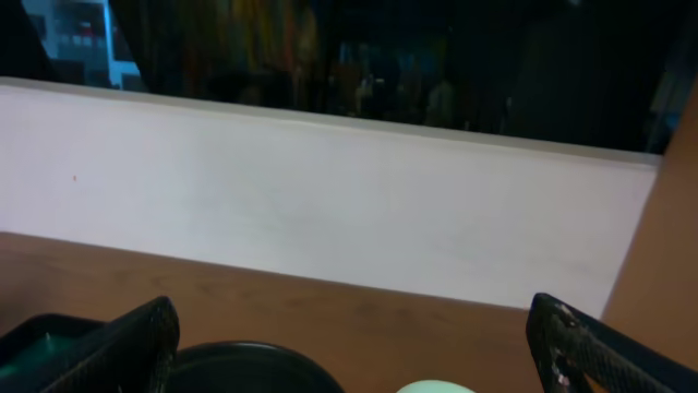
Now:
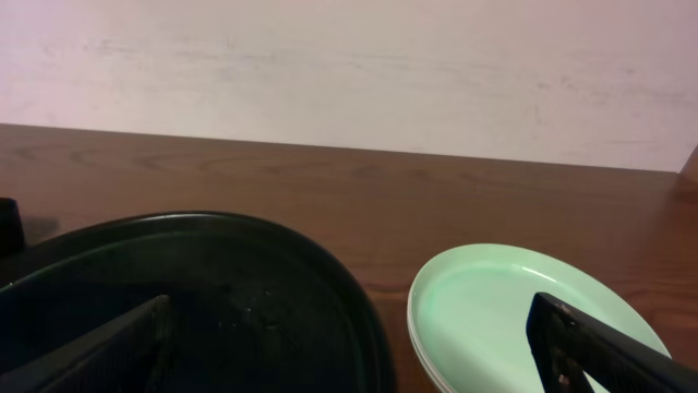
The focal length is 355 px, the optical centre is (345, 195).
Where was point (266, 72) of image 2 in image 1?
[298, 233]
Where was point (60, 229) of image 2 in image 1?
hidden
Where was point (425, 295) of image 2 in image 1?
out of view
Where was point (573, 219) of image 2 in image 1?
[509, 363]
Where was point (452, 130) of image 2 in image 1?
[428, 280]
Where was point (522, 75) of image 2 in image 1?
[477, 248]
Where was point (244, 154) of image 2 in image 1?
[276, 290]
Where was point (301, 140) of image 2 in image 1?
[318, 279]
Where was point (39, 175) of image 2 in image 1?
[137, 304]
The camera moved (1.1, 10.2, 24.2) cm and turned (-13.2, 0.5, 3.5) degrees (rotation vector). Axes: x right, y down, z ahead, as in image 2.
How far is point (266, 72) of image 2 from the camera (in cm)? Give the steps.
Match in image 1: (298, 233)
Lens distortion: small
Without the rotation = (298, 233) rotated by (13.2, -0.5, -3.5) degrees = (295, 154)
Parallax in y = 154 − 72 = 82 px
Pixels from centre = 154 − 195 = -41 px
Depth = (focal length × move down − pixels from centre × move ahead) ÷ parallax = (355 × 10.2 − (-41) × 24.2) ÷ 82 = (3621 − (-992.2)) ÷ 82 = 4613.2 ÷ 82 = 56.3 cm
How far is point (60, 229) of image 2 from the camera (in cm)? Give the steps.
Match in image 1: hidden, so can't triangulate
Estimated depth ≈ 38.1 cm
